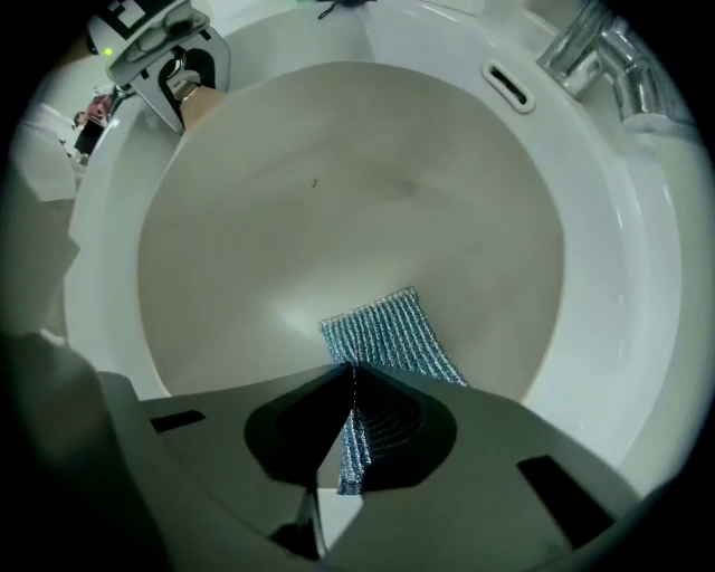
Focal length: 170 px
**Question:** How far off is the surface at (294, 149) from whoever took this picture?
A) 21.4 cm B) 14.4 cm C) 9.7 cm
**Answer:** B)

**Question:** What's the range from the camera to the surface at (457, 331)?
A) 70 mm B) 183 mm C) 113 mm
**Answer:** C)

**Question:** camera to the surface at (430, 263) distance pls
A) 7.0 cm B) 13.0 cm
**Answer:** B)

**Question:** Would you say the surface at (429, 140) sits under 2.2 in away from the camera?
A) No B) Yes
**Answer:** A)

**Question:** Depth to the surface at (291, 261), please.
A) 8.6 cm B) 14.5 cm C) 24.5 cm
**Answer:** B)

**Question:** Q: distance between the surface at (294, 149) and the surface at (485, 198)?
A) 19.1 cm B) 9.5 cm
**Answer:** A)

